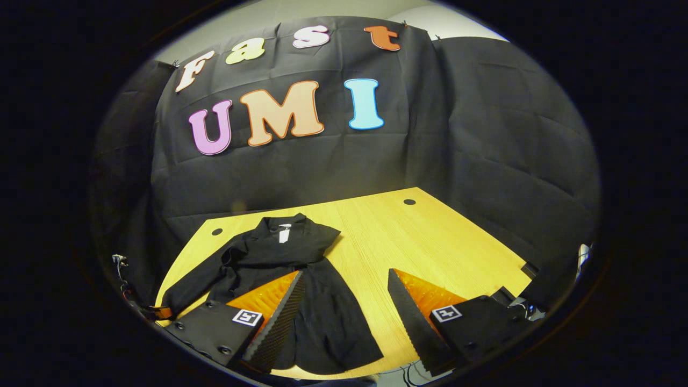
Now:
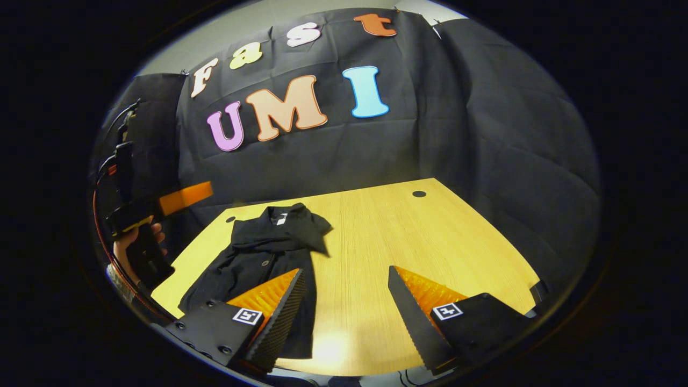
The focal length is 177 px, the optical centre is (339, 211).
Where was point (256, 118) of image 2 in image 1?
[248, 121]
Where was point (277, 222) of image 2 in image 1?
[279, 234]
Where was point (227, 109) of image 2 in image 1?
[214, 108]
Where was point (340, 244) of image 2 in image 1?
[362, 251]
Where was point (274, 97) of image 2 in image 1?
[272, 100]
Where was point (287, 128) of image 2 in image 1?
[281, 134]
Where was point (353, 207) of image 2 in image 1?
[357, 216]
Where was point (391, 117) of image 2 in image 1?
[385, 131]
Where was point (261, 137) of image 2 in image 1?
[252, 142]
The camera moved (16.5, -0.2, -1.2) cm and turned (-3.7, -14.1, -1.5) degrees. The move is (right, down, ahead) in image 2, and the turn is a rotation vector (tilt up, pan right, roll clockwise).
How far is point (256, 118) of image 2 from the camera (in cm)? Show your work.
Same point in image 1: (248, 121)
Lens distortion: too large to triangulate
Depth by eye ≈ 68.8 cm
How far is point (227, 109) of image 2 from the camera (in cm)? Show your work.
Same point in image 1: (214, 108)
Lens distortion: too large to triangulate
Depth by eye ≈ 65.2 cm
